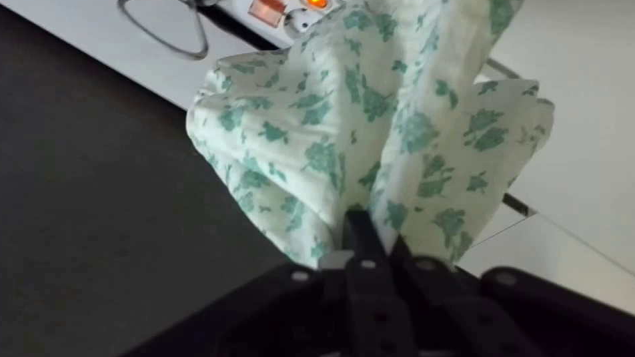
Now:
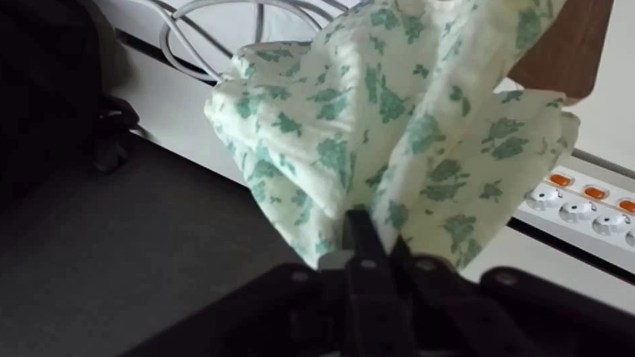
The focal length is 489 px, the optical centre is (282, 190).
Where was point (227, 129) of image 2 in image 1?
moved
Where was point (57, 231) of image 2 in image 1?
out of view
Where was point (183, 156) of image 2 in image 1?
out of view
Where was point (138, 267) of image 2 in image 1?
out of view
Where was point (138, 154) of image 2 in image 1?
out of view
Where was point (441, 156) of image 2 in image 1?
moved
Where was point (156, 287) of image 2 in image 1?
out of view
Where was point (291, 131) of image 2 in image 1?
moved
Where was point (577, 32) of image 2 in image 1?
out of view
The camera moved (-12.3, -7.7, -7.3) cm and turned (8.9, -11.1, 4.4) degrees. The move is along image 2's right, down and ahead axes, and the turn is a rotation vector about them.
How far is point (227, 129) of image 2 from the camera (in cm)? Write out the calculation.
Match in image 1: it moved, so can't triangulate
Depth by eye ~ 18.7 cm
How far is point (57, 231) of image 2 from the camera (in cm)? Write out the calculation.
Match in image 1: out of view, so can't triangulate
Depth by eye ~ 67.5 cm
